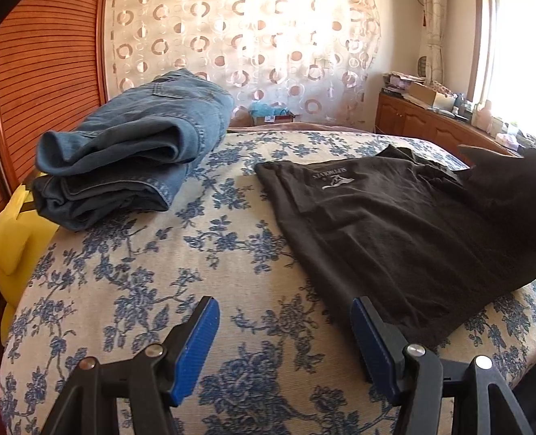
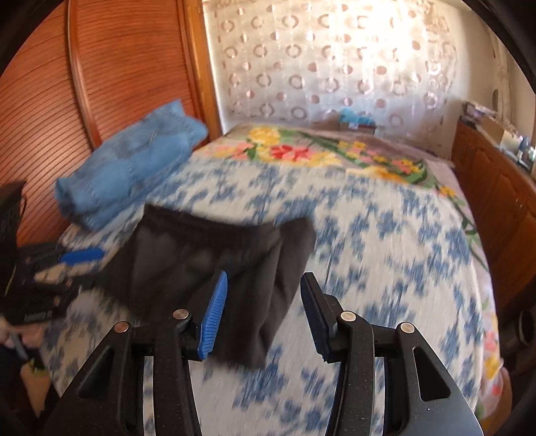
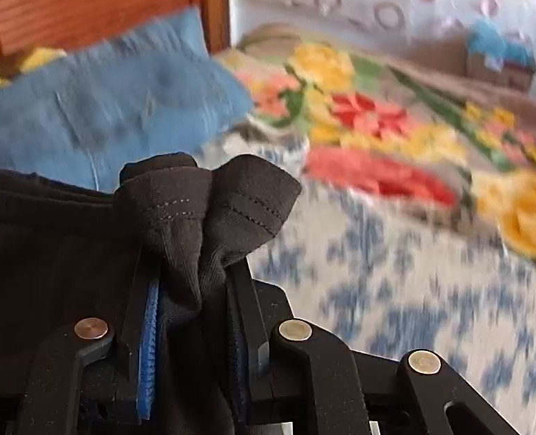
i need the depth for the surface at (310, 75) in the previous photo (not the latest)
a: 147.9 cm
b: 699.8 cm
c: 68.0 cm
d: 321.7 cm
a
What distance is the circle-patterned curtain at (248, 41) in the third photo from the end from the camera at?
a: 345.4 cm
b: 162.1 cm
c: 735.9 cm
b
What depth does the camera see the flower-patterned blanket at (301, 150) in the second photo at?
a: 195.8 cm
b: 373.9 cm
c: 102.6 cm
c
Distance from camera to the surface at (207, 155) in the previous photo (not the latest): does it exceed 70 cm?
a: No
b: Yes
b
